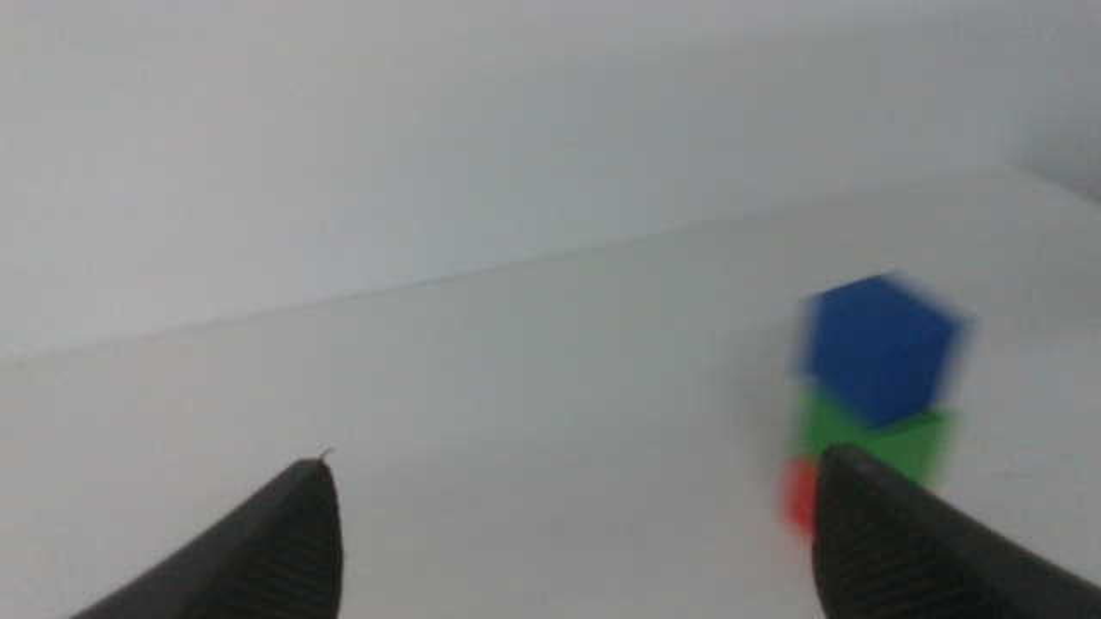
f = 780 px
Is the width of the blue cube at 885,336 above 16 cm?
no

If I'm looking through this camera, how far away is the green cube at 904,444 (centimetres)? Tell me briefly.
The green cube at 904,444 sits 38.1 cm from the camera.

